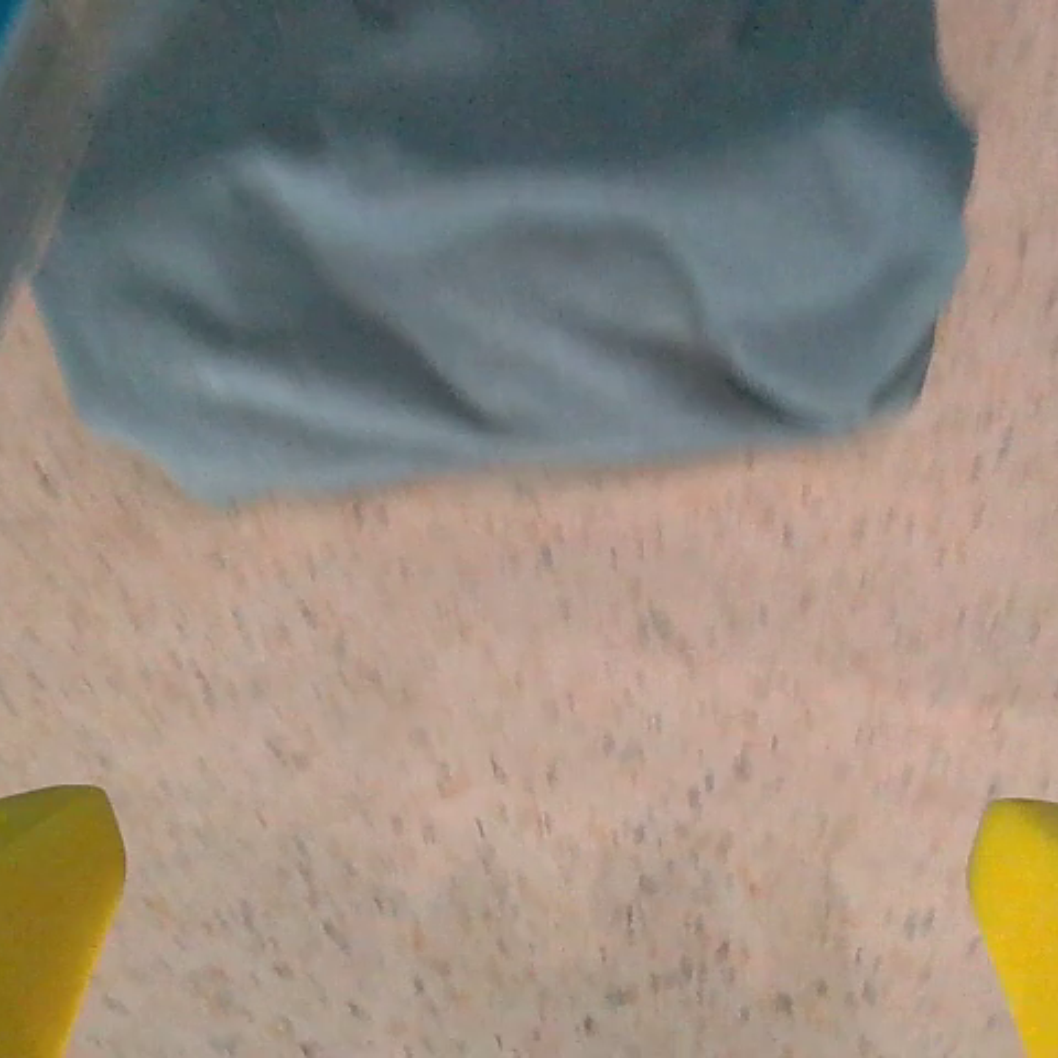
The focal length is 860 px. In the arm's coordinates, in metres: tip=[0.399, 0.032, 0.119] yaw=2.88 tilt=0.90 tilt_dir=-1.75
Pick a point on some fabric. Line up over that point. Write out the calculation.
Fabric: at (380, 241)
Going straight down, the gripper lands at: (593, 878)
Offset right in the picture ≈ -0.044 m
Offset up in the picture ≈ 0.136 m
Picture right, in the arm's axes = (cos(yaw), sin(yaw)) = (cos(2.88), sin(2.88)) = (-0.966, 0.259)
Picture up, in the arm's axes = (-sin(yaw), cos(yaw)) = (-0.259, -0.966)
Move = offset right × picture right + offset up × picture up = -0.044 × (-0.966, 0.259) + 0.136 × (-0.259, -0.966) = (0.007, -0.143) m
New position = tip + move = (0.399, 0.032) + (0.007, -0.143) = (0.406, -0.111) m
Length of the move = √(0.007² + (-0.143)²) = 0.143 m
Lined up before moving (within 0.02 m)? 0.143 ≥ 0.02, so no
